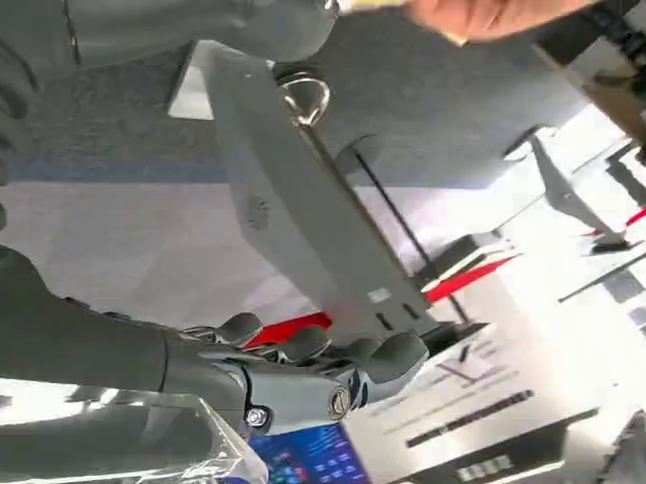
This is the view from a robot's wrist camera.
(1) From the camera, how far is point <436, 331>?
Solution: ~996 millimeters.
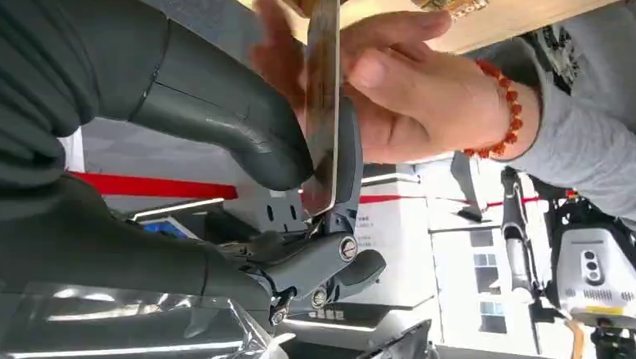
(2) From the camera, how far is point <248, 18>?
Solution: ~1164 millimeters.
